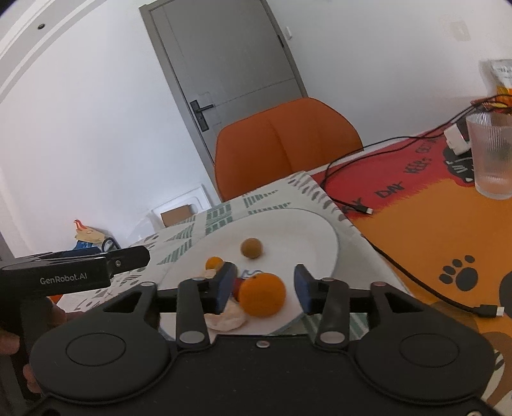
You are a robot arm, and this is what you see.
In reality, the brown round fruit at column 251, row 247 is 3 cm wide.
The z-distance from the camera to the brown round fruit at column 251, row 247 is 29 cm.
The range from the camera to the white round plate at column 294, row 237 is 27 cm.
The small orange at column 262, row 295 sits 19 cm from the camera.
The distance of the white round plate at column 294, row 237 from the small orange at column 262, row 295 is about 10 cm.
